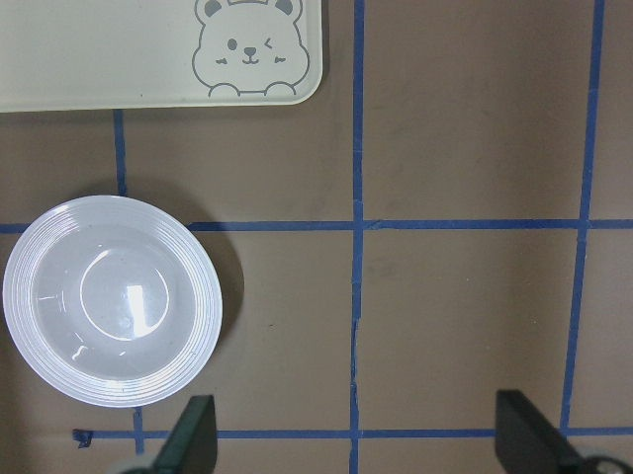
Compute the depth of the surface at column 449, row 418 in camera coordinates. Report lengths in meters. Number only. 0.516
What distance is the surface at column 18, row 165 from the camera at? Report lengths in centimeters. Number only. 47.1
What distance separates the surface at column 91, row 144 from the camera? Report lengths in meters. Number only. 0.468
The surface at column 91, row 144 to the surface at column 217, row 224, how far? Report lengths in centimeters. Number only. 15.1
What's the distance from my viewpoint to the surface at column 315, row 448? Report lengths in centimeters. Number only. 52.2
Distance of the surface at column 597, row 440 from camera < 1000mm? Yes
